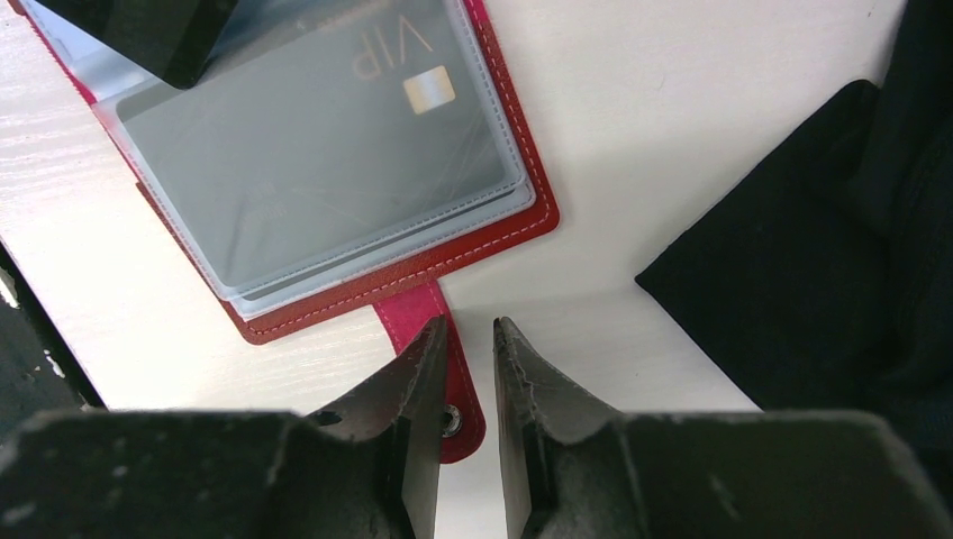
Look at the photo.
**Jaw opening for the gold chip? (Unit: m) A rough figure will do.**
0.01 m

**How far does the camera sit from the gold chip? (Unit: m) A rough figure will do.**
0.12 m

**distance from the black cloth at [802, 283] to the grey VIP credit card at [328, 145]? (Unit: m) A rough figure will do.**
0.14 m

